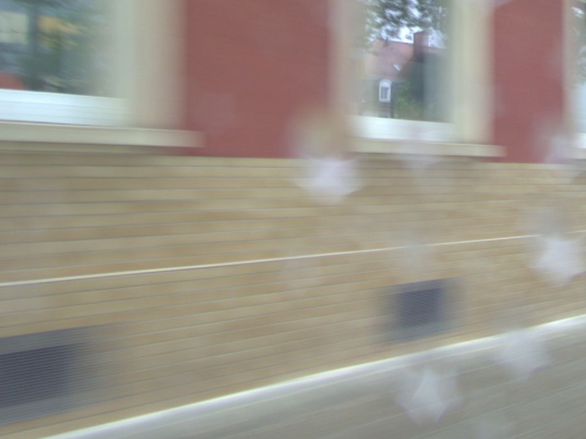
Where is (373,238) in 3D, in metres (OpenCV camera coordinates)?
(0.59, 0.14, 4.79)

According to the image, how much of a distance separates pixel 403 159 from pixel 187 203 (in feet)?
5.56

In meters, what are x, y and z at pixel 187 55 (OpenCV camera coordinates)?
(-0.61, -0.94, 4.03)

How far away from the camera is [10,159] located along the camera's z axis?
3.63 metres

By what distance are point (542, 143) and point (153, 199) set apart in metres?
3.54

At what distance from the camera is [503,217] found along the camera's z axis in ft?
18.1

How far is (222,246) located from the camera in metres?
4.20

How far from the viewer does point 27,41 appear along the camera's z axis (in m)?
3.88

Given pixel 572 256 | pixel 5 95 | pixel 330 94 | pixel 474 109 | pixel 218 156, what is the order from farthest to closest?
pixel 572 256 > pixel 474 109 > pixel 330 94 > pixel 218 156 > pixel 5 95

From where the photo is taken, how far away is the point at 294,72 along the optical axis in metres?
4.40

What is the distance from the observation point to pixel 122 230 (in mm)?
3929

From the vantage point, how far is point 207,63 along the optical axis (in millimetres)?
4089

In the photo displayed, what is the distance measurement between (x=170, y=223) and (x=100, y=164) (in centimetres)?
50

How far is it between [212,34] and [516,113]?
285 centimetres

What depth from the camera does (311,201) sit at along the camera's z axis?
452cm

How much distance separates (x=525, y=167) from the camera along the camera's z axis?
222 inches

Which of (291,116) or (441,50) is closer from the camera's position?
(291,116)

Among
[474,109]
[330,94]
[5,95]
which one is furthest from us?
[474,109]

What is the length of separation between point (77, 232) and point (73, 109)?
0.67 m

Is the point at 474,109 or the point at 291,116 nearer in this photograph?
the point at 291,116

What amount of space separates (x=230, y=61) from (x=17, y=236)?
150cm

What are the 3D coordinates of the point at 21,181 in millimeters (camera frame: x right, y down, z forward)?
(-1352, -195, 3651)

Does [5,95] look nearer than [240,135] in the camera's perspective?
Yes
